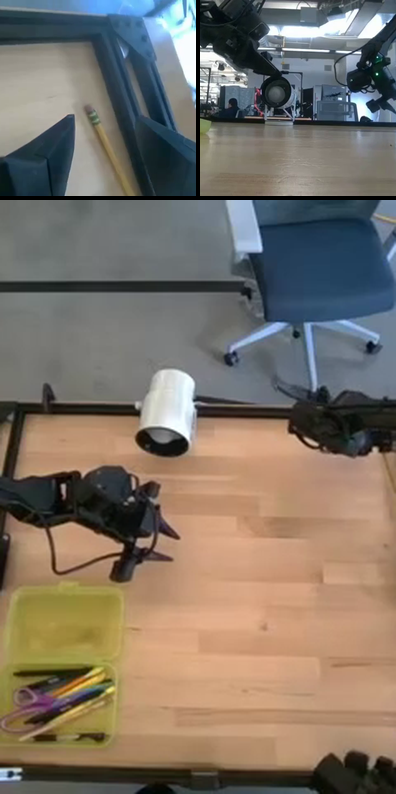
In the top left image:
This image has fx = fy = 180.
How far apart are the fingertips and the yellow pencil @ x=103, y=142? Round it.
7 cm
